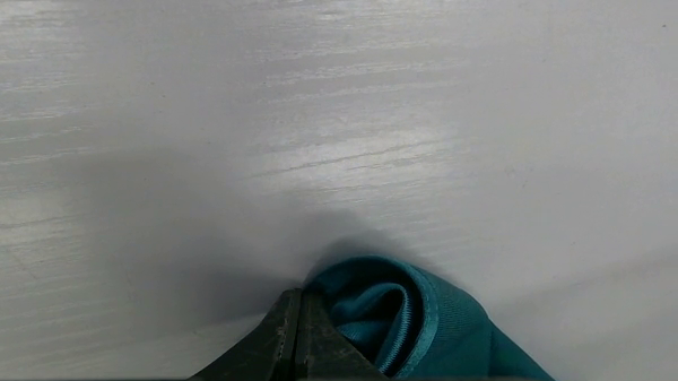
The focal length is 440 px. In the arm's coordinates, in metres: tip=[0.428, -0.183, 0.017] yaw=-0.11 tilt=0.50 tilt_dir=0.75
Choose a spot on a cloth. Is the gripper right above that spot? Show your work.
Cloth: at (413, 323)
Spot straight below the gripper: (301, 296)
Error right in the picture ≈ 0.033 m
Error up in the picture ≈ -0.006 m
Picture right, in the arm's axes = (cos(yaw), sin(yaw)) = (cos(-0.11), sin(-0.11)) = (0.994, -0.110)
Picture up, in the arm's axes = (-sin(yaw), cos(yaw)) = (0.110, 0.994)
Move = error right * picture right + error up * picture up = 0.033 * (0.994, -0.110) + (-0.006) * (0.110, 0.994) = (0.032, -0.010) m
Target = tip + move = (0.428, -0.183) + (0.032, -0.010) = (0.460, -0.193) m
Distance to move = sqrt(0.032^2 + (-0.010)^2) = 0.034 m
Lined up (within 0.02 m)? 0.034 >= 0.02, so no
